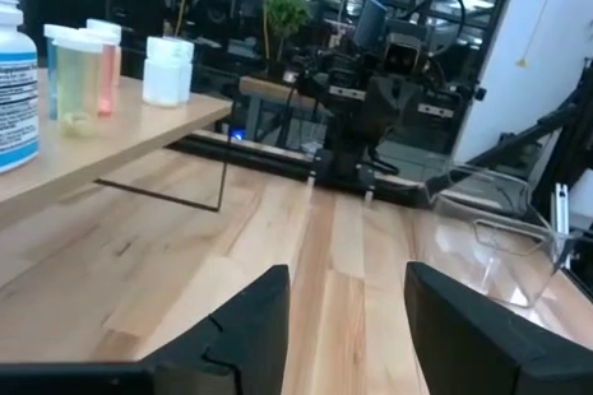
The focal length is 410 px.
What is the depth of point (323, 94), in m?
0.58
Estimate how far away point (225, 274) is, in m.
0.42
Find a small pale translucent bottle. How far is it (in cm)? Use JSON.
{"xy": [79, 47], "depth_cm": 28.2}
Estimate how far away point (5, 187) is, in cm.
18.4
